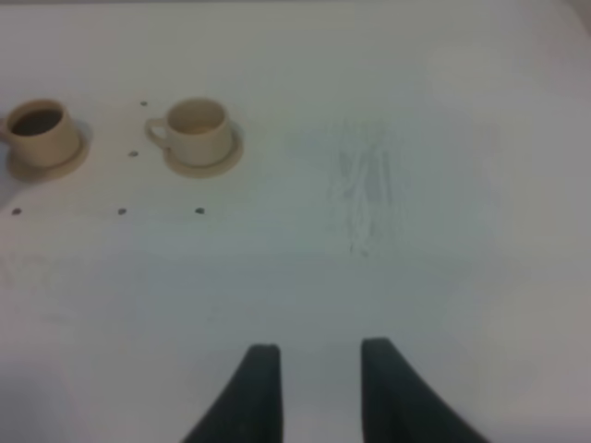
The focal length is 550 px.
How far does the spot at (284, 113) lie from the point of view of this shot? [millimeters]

Along the camera's viewing axis, the spot at (284, 113) is 557 millimeters out.

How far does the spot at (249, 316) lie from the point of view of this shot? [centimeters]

The spot at (249, 316) is at a depth of 40.5 centimeters.

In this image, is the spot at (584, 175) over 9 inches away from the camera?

yes

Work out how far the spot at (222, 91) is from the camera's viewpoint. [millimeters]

The camera sees the spot at (222, 91) at a depth of 583 millimeters.

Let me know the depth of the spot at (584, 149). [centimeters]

The z-distance from the camera to the spot at (584, 149) is 50.4 centimeters.

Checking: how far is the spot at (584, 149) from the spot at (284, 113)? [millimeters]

A string stretched from the spot at (584, 149) to the spot at (284, 113) would measure 278 millimeters.

